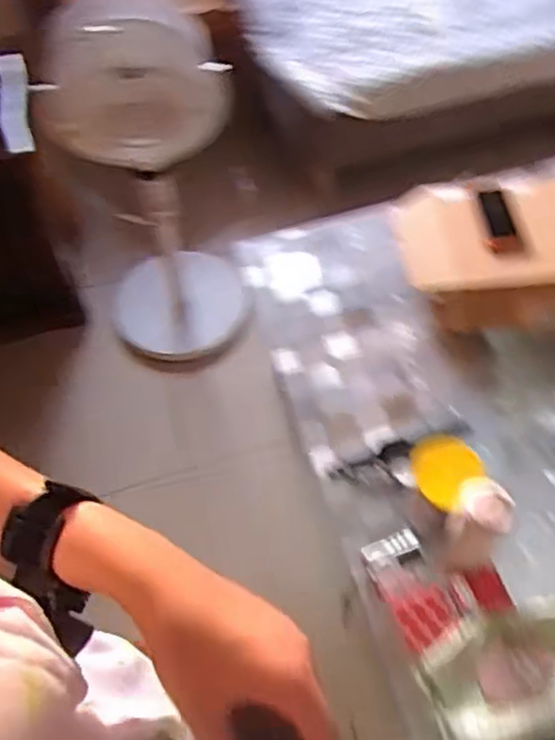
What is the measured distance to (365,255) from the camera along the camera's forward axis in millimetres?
1326

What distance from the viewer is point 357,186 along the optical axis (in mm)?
1841

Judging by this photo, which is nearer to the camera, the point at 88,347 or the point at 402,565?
the point at 402,565

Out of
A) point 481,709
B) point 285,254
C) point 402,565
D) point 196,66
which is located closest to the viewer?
point 481,709

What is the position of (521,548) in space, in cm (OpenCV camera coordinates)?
(35.2, 25.6, 104.3)

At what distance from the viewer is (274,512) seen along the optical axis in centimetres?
148.2

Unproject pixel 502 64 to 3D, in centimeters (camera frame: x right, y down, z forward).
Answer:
(52.6, -71.3, 162.0)

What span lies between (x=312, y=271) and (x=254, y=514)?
20.26 inches

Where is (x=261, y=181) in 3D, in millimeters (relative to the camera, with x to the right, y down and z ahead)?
(-43, -512, 1932)

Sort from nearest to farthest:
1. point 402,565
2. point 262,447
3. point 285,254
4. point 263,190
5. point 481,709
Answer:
point 481,709
point 402,565
point 285,254
point 262,447
point 263,190

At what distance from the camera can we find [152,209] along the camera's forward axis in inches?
55.40

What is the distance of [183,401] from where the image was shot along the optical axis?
5.171ft

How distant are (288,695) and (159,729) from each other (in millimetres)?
192

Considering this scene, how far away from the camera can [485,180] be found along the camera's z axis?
4.339ft

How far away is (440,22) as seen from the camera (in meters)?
1.683

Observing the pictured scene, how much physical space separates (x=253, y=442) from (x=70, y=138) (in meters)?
0.679

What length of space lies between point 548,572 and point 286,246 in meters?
0.714

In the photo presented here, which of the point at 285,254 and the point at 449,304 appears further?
the point at 285,254

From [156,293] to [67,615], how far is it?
1.321m

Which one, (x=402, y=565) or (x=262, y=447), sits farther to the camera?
(x=262, y=447)

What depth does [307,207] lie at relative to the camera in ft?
6.273

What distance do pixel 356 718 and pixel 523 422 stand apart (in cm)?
49.7

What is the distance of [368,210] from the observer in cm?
134.3
